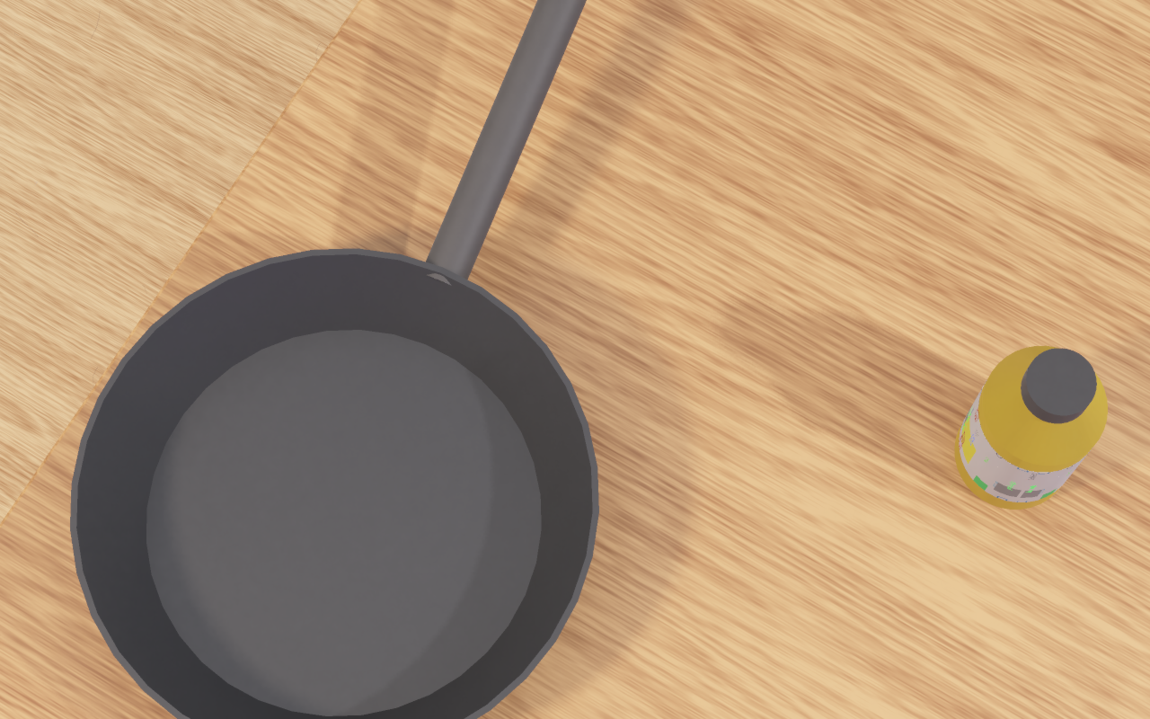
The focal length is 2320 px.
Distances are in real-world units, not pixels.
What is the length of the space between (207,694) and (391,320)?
197 mm

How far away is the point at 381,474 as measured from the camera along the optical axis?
3.601 ft

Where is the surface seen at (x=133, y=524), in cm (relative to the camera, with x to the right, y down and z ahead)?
(-20.6, 7.7, 108.3)

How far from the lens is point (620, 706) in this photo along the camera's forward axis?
1.069 m

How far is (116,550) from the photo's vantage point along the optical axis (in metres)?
1.068

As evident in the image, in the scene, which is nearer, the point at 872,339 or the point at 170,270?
the point at 872,339

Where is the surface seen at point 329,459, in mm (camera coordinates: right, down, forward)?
(-116, 47, 1100)

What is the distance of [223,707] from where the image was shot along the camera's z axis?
41.16 inches

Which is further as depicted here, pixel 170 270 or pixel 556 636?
pixel 170 270

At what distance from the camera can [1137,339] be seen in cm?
111.9

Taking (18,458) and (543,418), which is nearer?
(543,418)

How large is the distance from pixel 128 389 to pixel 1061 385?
1.388 ft

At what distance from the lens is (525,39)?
1098 millimetres

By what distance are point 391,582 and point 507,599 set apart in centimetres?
5.5

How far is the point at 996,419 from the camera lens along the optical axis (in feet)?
3.330

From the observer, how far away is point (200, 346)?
1.096 metres

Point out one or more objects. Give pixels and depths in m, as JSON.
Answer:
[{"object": "pan", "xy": [345, 474], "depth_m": 1.098}]

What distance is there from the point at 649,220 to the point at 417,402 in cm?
14.5
